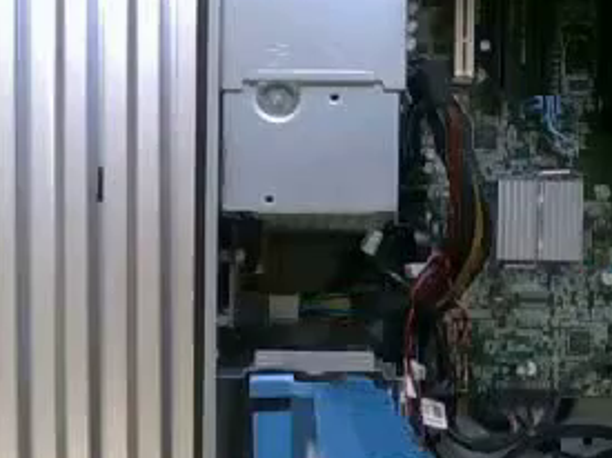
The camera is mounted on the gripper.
which one is more distant the spot at (555, 72) or the spot at (243, 52)
Format: JSON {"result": "spot at (555, 72)"}
Would you say the spot at (606, 183) lies more than 0.2 meters from where the camera is? Format: JSON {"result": true}
From this vantage point, how far off is the spot at (221, 374) (m)? Format: JSON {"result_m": 0.324}
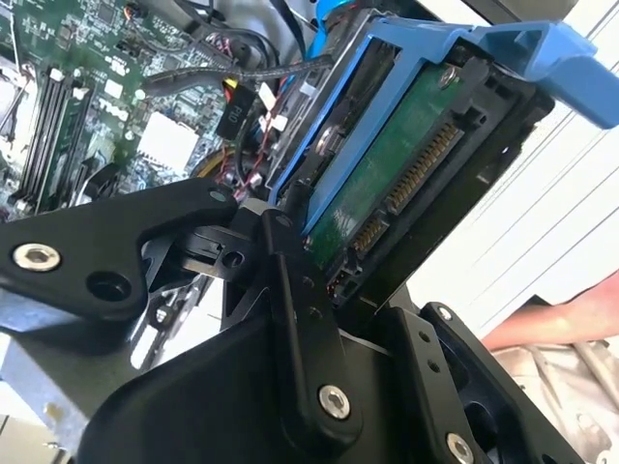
which one is more distant the spot at (361, 354) or the spot at (379, 102)
Format: JSON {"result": "spot at (379, 102)"}
Would you say the spot at (599, 103) lies more than 0.04 meters from where the camera is? Format: JSON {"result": true}
From this vantage point, how far off is the spot at (201, 169) (m)? Format: JSON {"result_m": 0.306}
